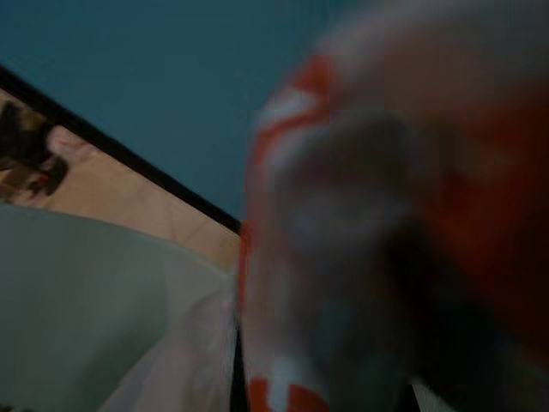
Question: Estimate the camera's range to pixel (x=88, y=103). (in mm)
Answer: ~392 mm.

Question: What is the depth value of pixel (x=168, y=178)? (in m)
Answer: ~0.490 m.

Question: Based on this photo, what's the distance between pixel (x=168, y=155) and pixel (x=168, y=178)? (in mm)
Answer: ~38 mm.

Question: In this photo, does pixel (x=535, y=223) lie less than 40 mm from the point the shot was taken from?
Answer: No.

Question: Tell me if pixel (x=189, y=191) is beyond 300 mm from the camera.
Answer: Yes.

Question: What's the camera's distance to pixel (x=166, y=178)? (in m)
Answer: ~0.489 m.

